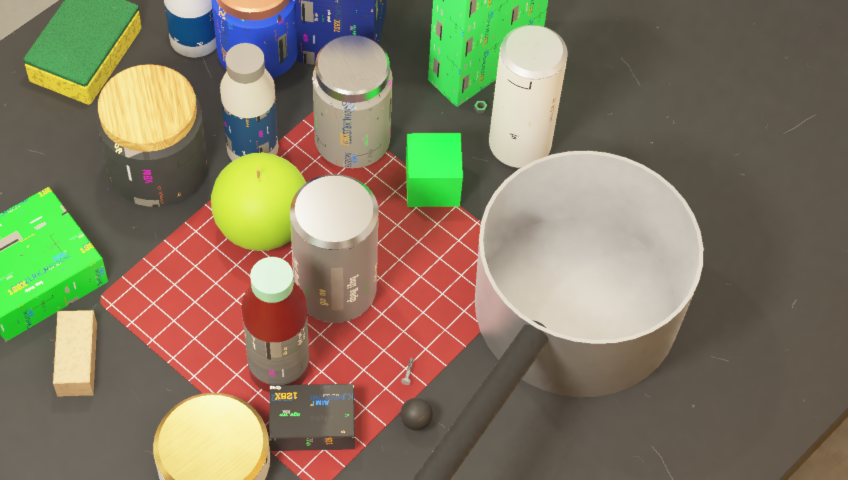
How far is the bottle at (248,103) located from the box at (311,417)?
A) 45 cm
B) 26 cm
B
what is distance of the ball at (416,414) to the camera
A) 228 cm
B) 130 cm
B
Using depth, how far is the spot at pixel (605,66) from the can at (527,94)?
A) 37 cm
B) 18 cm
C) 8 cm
B
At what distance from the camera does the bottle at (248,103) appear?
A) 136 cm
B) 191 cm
A
